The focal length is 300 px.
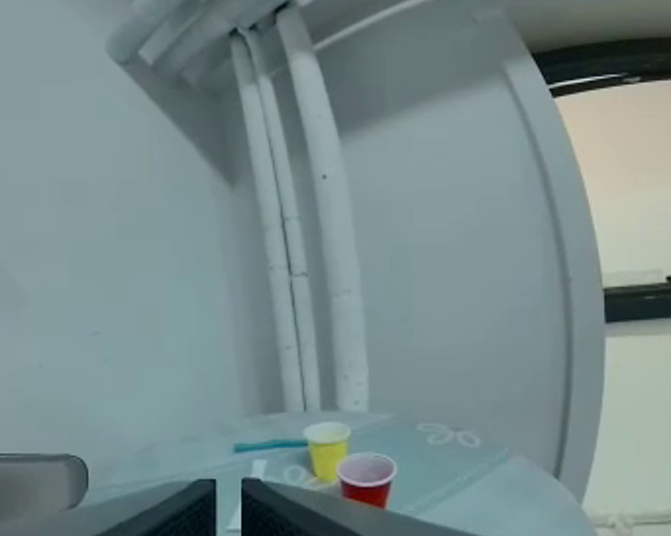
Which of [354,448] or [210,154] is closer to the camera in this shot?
[354,448]

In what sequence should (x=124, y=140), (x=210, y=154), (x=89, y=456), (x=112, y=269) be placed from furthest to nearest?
(x=210, y=154)
(x=124, y=140)
(x=112, y=269)
(x=89, y=456)

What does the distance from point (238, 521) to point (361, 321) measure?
0.551 m

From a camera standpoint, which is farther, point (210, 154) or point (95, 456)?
point (210, 154)

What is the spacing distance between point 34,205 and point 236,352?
2.656 feet

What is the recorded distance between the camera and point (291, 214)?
0.843m

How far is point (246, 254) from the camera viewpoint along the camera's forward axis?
1109 millimetres

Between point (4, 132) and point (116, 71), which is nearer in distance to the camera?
point (4, 132)

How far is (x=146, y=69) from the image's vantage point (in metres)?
0.898

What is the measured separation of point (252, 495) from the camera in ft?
0.249

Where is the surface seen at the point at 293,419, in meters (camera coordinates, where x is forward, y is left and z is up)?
(0.680, 0.088, -0.373)

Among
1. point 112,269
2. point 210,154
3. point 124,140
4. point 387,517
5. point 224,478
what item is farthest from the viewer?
point 210,154

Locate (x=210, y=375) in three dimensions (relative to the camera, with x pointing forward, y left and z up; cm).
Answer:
(88.5, 40.3, -35.7)

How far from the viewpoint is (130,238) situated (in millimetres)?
716

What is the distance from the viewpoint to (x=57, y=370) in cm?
44.3

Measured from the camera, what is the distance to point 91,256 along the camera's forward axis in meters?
0.592

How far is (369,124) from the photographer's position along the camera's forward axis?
0.982 meters

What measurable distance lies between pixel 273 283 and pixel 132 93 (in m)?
0.819

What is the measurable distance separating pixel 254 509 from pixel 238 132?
4.384ft

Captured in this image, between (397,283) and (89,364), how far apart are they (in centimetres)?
87.7

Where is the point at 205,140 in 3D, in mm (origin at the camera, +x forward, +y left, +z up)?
(1109, 484, 534)

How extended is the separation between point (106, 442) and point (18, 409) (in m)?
0.246

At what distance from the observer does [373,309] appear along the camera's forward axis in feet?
3.087
